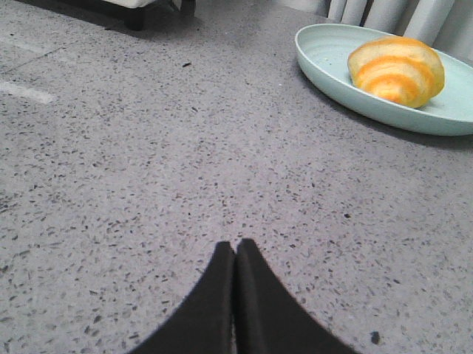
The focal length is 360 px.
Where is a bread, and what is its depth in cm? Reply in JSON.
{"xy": [397, 71], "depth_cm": 30.2}
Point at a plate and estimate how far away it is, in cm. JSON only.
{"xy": [333, 63], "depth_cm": 39.3}
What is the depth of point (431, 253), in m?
0.197
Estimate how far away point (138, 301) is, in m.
0.143
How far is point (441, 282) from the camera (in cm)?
18.2
